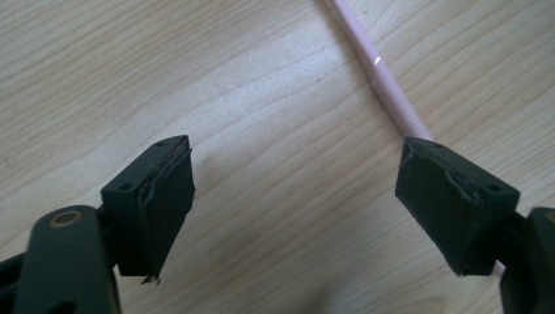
The spot at (136, 56) is at a depth of 12.2 centimeters.
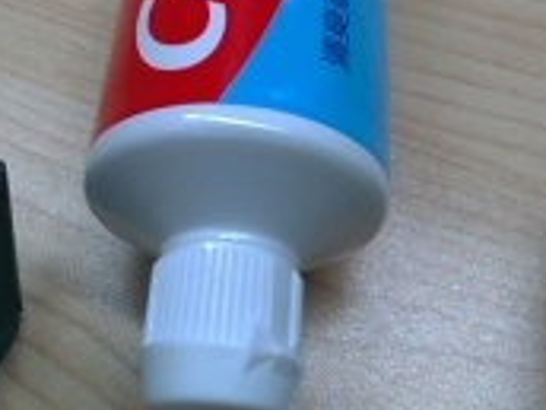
The spot at (465, 309) is at a depth of 10.3 centimeters.
